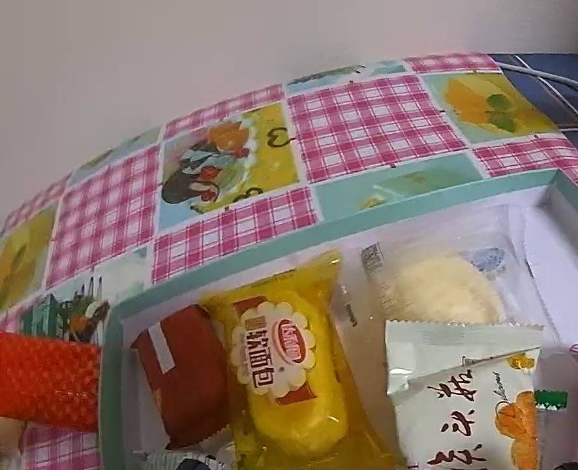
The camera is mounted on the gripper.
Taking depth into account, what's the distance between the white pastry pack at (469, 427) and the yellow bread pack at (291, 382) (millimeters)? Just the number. 69
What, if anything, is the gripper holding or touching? No gripper is clearly visible, and nothing is seen being held.
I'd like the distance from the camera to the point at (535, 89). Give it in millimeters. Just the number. 336
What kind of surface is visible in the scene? The surface is covered with a patterned cloth featuring pink checks and colourful pictures.
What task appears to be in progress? Possibly picking or sorting packaged snacks.
